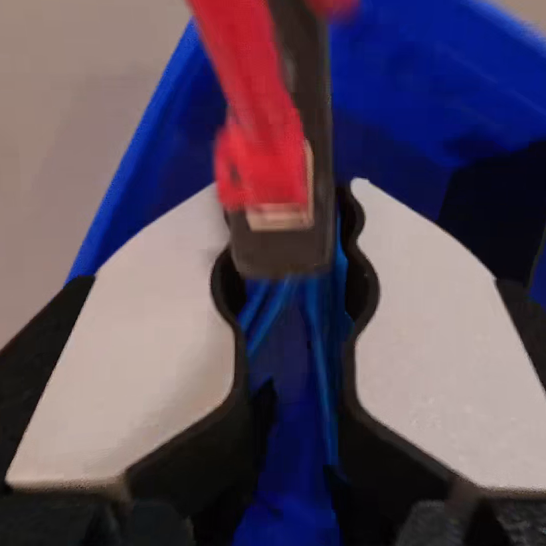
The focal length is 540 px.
Between the spot at pixel (454, 218) and the spot at pixel (514, 304), which is at greater depth?
=> The more distant is the spot at pixel (454, 218).
Figure out whether the spot at pixel (143, 148) or the spot at pixel (19, 136) is nearer the camera.
=> I'd say the spot at pixel (143, 148).
ok so the spot at pixel (204, 499) and the spot at pixel (529, 154), which one is further away from the camera in this shot
=> The more distant is the spot at pixel (529, 154).
Next, the distance between the spot at pixel (204, 499) and the spot at pixel (454, 218).
=> It's about 209 mm.
Now find how far the spot at pixel (529, 154) is from the spot at pixel (143, 148).
=> Estimated: 164 mm.
Work out how far the spot at pixel (315, 244) is from the camera's viewpoint.
=> Estimated at 87 mm.
